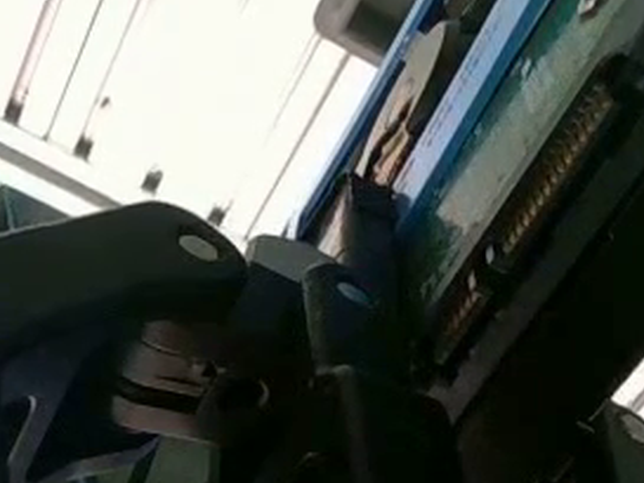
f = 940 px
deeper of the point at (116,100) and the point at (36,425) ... the point at (116,100)
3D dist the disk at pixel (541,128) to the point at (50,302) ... 2.4in
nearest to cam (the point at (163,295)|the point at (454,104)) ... the point at (163,295)
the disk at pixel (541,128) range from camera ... 4.5in
